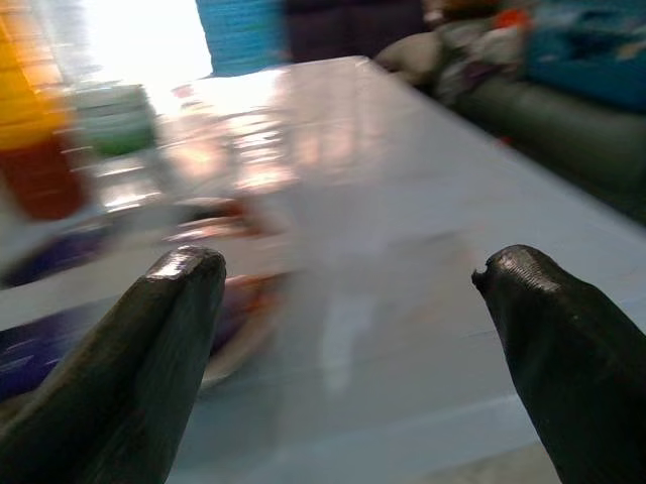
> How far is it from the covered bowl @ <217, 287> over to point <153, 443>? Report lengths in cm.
3.7cm
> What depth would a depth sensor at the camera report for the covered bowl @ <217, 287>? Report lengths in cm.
9.6cm
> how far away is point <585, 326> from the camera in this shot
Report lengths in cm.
6.7cm
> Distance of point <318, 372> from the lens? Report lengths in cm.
18.7cm
